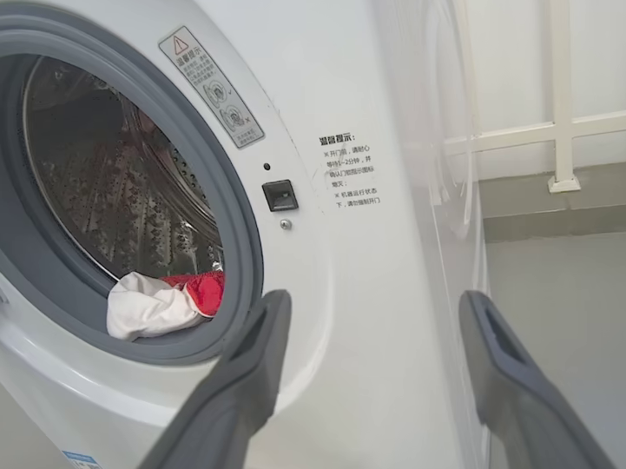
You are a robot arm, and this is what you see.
Prompt: Would you mind estimating how wide the white garment is (centimeters)?
Response: 8.7 cm or so.

Prompt: Which one's further back, the white garment or the white railing?
Response: The white railing, it's more distant.

